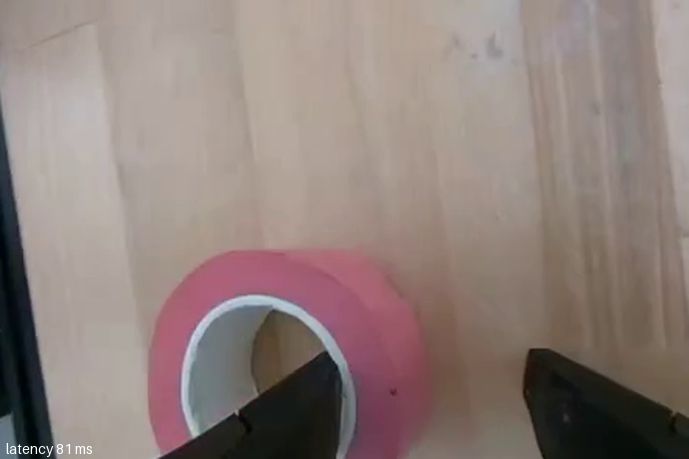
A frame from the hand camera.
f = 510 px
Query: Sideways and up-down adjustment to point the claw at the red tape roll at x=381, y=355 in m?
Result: 0.011 meters to the left, 0.008 meters up
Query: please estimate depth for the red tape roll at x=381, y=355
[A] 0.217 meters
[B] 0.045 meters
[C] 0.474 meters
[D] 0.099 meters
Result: [D]
